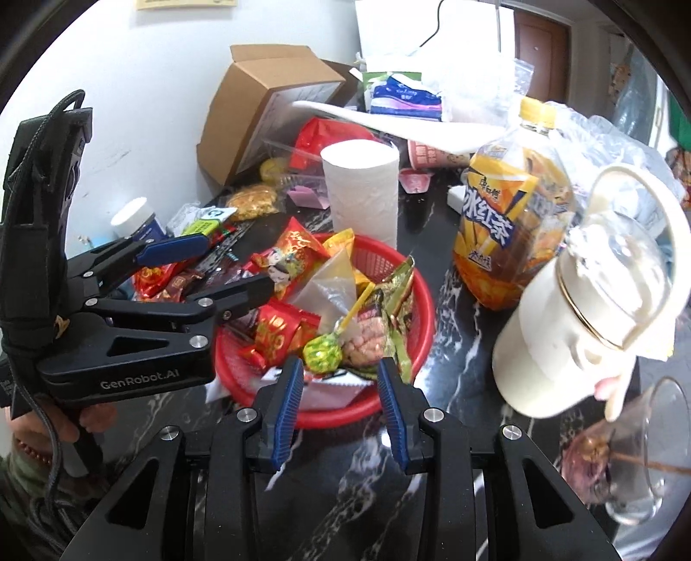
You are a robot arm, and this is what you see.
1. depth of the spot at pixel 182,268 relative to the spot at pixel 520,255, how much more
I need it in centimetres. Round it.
15 centimetres
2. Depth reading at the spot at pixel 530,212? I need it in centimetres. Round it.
15 centimetres
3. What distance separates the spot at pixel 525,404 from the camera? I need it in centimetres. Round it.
16 centimetres
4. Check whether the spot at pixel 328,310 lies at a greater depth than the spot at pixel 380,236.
Nope
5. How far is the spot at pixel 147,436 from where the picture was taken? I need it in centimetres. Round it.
19 centimetres
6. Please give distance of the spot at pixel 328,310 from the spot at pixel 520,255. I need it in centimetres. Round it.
16 centimetres
